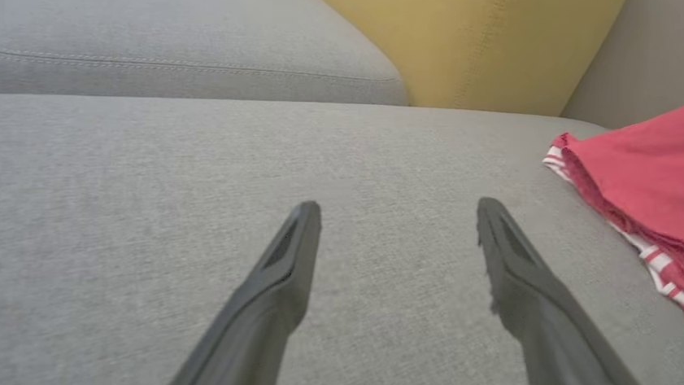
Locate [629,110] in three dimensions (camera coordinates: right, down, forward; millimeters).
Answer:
(510, -146, 637)

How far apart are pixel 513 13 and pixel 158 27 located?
0.462 metres

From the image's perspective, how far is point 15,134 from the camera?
0.785ft

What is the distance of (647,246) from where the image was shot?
10.28 inches

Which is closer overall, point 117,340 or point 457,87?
point 117,340

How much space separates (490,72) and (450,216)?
424 millimetres

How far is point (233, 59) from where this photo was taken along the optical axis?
0.492 meters

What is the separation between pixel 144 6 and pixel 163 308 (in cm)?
45.9

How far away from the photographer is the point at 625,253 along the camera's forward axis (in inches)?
10.31

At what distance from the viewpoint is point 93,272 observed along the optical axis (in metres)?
0.170

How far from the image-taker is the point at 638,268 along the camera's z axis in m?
0.251

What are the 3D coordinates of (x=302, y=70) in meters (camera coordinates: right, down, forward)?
(-0.050, -0.161, 0.529)

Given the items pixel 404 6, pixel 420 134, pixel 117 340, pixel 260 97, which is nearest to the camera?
pixel 117 340

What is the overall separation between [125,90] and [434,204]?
0.359 metres

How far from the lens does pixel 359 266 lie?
0.198m

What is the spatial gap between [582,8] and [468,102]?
23.2cm

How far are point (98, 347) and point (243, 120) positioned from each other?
19.4 cm

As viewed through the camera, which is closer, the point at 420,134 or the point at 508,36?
the point at 420,134

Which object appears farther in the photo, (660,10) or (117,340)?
(660,10)

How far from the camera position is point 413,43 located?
0.660 metres

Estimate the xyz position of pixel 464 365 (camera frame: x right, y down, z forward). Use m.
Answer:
(0.053, 0.075, 0.167)

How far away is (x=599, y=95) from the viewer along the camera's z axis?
2.224ft

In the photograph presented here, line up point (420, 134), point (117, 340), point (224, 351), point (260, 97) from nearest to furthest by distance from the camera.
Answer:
point (224, 351) < point (117, 340) < point (420, 134) < point (260, 97)
